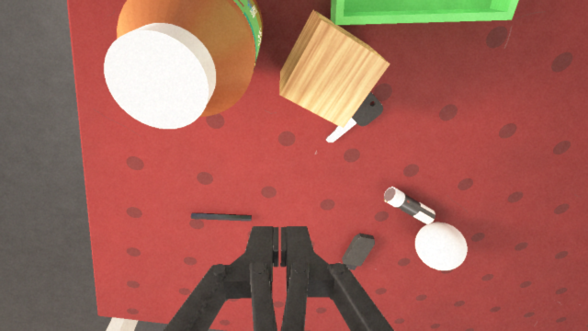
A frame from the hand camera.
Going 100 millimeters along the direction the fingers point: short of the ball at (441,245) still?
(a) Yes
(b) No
b
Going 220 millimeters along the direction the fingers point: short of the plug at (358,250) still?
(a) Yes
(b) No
b
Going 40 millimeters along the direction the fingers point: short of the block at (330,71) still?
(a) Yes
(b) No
a
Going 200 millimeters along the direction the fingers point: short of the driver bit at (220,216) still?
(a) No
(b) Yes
a
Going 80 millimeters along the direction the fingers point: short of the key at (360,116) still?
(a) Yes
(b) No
a
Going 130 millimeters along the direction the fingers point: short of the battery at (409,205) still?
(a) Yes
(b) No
b
